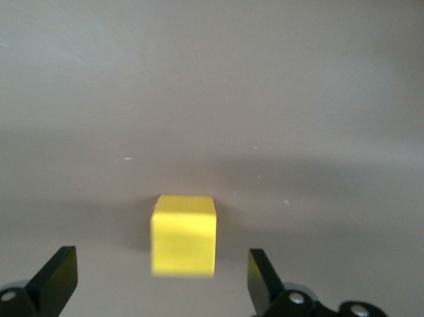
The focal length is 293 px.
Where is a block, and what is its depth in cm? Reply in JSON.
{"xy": [183, 235], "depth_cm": 22.3}
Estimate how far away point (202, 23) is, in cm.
24.3
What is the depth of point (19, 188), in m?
0.27
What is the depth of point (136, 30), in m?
0.25
